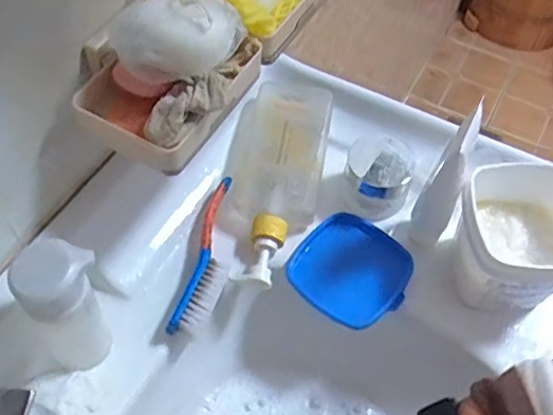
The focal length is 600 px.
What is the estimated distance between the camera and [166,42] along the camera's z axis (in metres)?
0.384

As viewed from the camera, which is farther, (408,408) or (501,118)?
(501,118)

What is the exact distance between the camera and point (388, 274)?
51.0 centimetres

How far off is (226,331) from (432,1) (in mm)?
1288

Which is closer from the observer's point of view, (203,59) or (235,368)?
(203,59)

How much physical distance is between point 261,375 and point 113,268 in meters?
0.171

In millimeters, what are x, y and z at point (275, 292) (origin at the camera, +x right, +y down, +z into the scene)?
(-1, 78, 549)

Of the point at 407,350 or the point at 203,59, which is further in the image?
the point at 407,350

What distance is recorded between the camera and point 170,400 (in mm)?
546

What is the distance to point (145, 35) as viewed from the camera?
0.381m

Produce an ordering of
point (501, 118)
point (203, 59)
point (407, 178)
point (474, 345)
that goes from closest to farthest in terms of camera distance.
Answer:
point (203, 59), point (474, 345), point (407, 178), point (501, 118)

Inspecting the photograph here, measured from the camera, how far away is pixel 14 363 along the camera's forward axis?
0.454m

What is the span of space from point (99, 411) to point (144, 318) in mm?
80

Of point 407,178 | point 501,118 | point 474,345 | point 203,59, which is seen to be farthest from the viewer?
point 501,118

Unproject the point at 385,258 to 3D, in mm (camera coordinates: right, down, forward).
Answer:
(94, 44, 516)

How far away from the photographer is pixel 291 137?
1.826 ft

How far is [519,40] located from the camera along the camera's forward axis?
181.5 centimetres

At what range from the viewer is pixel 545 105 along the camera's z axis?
1.699 meters

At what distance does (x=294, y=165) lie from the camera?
54.0 centimetres

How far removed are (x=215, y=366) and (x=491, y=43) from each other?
5.169ft

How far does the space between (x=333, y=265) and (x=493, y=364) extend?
0.506 feet

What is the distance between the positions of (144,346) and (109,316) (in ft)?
0.131

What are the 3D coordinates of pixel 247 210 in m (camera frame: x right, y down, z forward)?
(-0.025, 0.002, 0.535)
